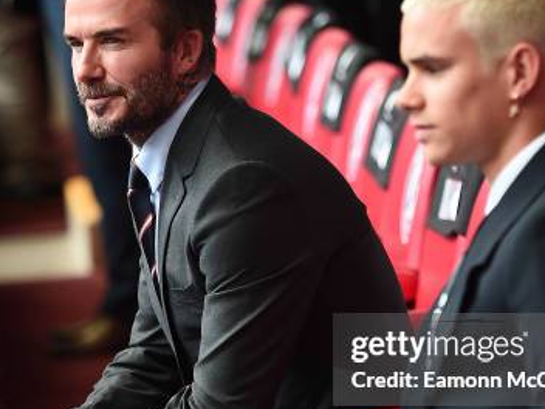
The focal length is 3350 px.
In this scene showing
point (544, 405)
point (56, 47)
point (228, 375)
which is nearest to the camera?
point (544, 405)

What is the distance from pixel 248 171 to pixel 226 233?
0.11 metres

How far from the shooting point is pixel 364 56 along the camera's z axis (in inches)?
293

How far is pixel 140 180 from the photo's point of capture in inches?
179

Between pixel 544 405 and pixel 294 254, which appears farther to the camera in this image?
pixel 294 254

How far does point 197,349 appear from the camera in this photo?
4.42 metres

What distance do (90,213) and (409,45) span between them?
774 cm

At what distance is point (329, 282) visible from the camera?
13.7 feet

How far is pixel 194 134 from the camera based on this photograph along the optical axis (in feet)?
14.3

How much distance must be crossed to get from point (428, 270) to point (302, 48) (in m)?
2.93

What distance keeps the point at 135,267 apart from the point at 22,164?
480 centimetres

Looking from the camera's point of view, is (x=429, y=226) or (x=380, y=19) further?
(x=380, y=19)

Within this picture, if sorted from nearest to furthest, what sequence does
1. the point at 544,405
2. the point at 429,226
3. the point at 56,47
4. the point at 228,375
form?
the point at 544,405 < the point at 228,375 < the point at 429,226 < the point at 56,47

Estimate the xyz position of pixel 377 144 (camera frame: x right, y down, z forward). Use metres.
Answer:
(0.20, -0.12, 6.49)

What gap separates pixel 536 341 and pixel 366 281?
3.53 ft

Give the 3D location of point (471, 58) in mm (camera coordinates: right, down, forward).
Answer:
(197, -145, 3330)

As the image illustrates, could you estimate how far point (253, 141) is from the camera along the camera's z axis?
4.25m

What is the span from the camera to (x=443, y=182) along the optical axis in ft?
18.4

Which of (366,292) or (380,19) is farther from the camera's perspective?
(380,19)

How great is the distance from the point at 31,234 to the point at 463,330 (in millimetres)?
8850

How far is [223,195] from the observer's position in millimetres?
4129

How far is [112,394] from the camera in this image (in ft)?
15.6

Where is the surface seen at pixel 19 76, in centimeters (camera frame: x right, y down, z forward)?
(-99, -50, 1310)
